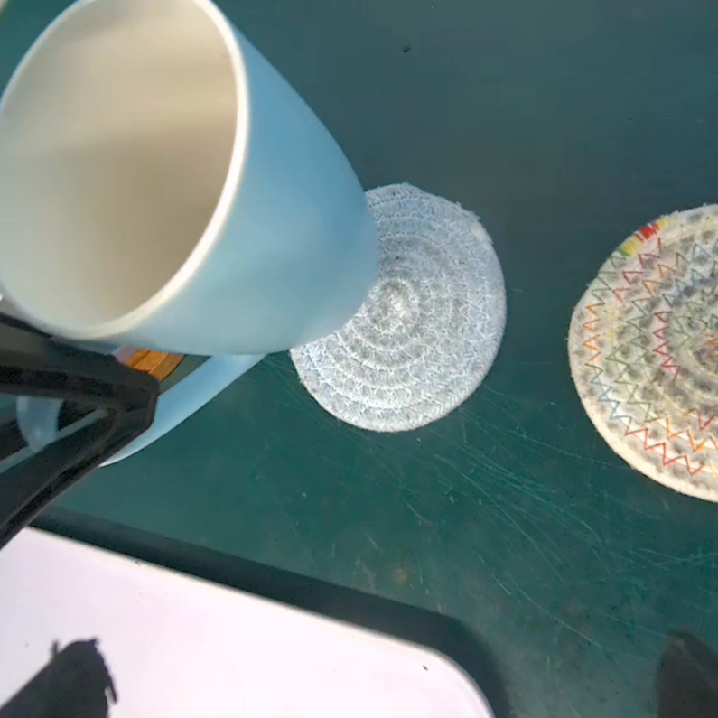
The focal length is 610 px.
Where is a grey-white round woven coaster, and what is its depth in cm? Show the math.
Pixel: (415, 331)
Edges: (358, 426), (463, 208)
Apparent size = sqrt((463 - 358)^2 + (426 - 208)^2) = 242 px
Actual size ≈ 10.4 cm
Distance from the camera = focal length * actual size / apparent size = 610 * 10.4 / 242 = 26.2 cm
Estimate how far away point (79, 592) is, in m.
0.298
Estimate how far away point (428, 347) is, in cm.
26.6
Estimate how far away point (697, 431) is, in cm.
22.1
